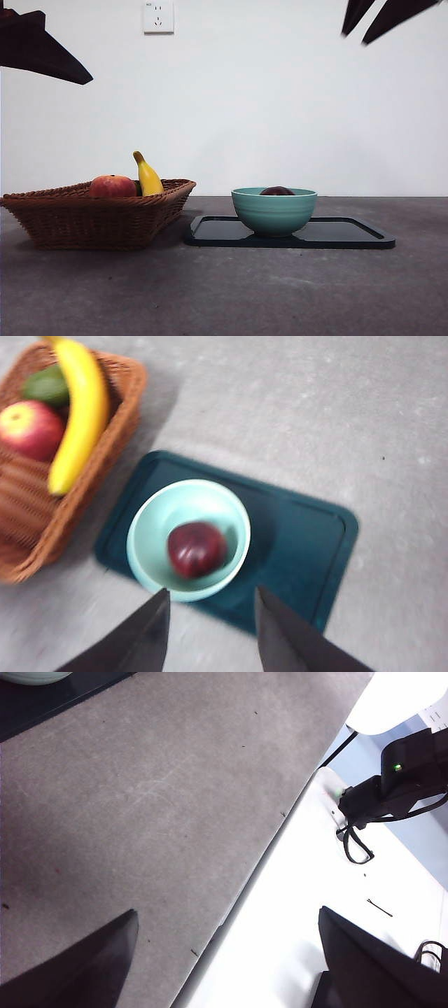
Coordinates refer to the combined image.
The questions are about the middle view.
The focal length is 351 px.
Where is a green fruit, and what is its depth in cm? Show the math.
Pixel: (47, 386)
Edges: (22, 398), (65, 383)
Size in the image = sqrt((65 - 22)^2 + (398 - 383)^2) = 46 px
Actual size: about 5.9 cm
Distance = focal length * actual size / size in the image = 351 * 5.9 / 46 = 45.0 cm
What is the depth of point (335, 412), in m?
0.43
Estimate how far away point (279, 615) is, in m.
0.10
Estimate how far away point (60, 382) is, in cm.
44.0
